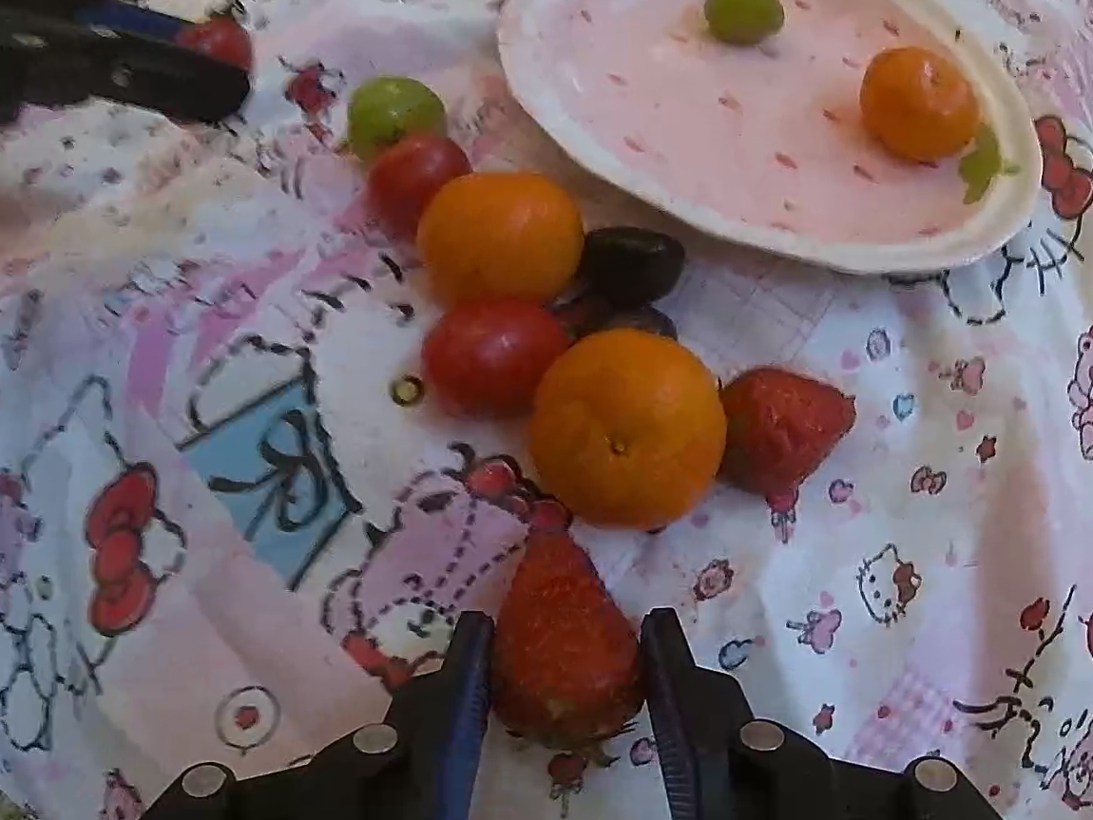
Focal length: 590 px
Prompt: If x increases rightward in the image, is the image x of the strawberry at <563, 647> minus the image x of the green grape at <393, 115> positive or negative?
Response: positive

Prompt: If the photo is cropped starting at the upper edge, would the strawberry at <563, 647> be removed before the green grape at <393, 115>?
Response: no

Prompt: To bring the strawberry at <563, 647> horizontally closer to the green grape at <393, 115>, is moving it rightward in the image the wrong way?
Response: yes

